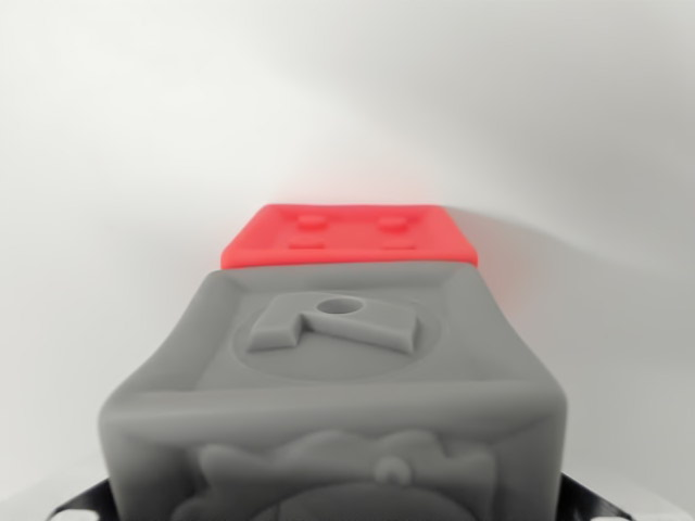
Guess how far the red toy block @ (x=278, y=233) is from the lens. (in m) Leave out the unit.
0.134
